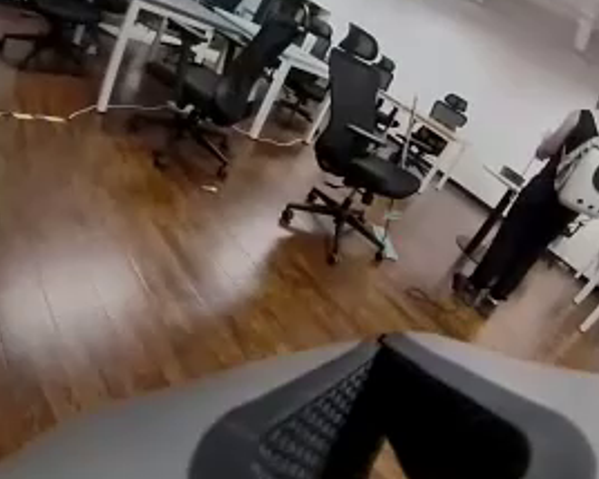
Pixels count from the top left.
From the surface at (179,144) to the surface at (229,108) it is 0.5 metres.
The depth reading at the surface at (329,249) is 1.9 metres.
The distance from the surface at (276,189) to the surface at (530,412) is 2.2 metres.
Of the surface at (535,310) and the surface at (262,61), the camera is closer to the surface at (262,61).
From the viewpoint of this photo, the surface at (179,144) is 2.1 metres away.
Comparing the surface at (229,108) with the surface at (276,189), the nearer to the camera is the surface at (229,108).
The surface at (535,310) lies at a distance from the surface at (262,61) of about 2.7 metres.
